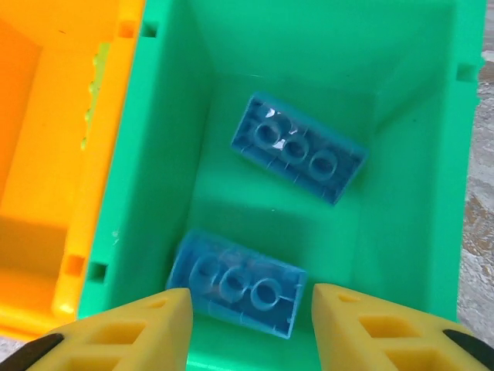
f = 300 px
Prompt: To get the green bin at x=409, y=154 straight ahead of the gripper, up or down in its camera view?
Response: To point straight at the green bin at x=409, y=154, the robot's hand shifts in its camera picture up.

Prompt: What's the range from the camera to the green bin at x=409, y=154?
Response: Measured from the camera, the green bin at x=409, y=154 is 118mm away.

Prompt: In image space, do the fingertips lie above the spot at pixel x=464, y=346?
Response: Yes.

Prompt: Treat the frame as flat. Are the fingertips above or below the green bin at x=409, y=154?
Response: The fingertips appear below the green bin at x=409, y=154 in the frame.

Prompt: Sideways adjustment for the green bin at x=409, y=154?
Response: Laterally, the green bin at x=409, y=154 lies away from the gripper tips by 63mm to the right.

